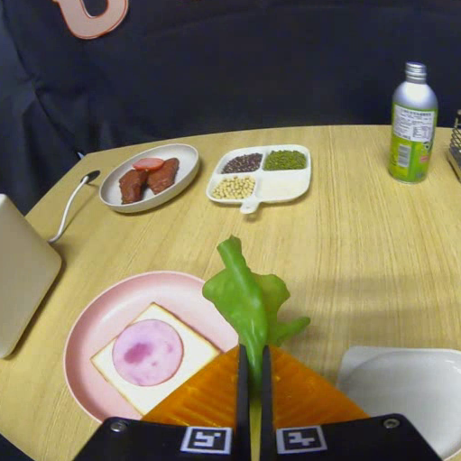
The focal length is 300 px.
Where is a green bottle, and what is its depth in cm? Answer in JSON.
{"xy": [414, 98], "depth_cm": 30.8}
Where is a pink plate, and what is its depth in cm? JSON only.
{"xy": [170, 288], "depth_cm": 32.5}
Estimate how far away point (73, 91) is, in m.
0.79
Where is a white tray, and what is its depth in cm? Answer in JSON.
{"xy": [281, 184], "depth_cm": 44.3}
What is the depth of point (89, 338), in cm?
27.7
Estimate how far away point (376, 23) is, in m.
0.43
